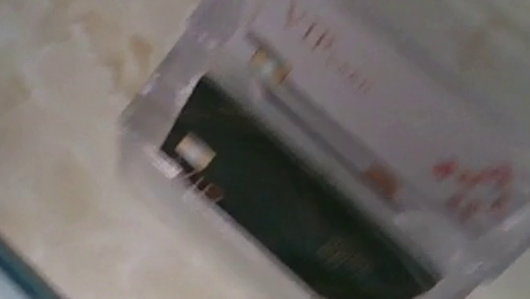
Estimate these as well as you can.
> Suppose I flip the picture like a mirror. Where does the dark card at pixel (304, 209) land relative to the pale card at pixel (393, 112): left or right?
Right.
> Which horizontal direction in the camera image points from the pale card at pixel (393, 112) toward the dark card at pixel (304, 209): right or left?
Left.
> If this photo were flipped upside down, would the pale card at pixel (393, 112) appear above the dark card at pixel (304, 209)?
No.
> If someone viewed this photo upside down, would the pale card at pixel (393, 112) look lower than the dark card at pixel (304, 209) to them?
Yes.
